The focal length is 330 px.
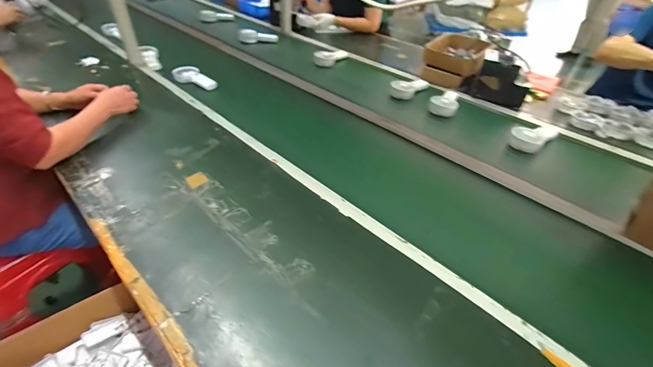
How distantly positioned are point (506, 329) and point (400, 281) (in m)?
0.183

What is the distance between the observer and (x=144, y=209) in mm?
726

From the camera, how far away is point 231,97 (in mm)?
1177

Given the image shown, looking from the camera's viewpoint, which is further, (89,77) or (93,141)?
(89,77)

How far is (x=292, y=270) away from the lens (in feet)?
2.054

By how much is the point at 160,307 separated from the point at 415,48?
171.7cm

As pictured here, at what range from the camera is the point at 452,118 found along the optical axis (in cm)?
115.3

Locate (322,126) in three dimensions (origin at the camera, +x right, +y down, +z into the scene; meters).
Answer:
(-0.013, -0.205, 1.174)

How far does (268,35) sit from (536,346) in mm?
1621

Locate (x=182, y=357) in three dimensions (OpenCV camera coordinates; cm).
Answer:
(-22.0, 26.7, 50.7)

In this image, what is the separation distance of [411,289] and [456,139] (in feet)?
2.375

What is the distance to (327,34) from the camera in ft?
5.737

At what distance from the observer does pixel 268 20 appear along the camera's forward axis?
1.872 metres

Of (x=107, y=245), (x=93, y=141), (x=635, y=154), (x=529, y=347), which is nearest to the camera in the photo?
(x=529, y=347)

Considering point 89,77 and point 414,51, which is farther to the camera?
point 414,51

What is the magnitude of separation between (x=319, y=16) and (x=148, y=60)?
0.841 metres

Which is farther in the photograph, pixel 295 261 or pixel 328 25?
pixel 328 25

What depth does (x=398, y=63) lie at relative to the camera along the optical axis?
1851 millimetres

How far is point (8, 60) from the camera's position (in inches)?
49.59

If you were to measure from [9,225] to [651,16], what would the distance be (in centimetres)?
206.9

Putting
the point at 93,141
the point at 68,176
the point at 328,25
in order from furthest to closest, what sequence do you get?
the point at 328,25 → the point at 93,141 → the point at 68,176

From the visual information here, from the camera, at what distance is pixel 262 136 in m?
1.219

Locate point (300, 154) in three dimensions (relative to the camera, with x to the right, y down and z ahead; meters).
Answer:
(-0.097, -0.110, 1.239)
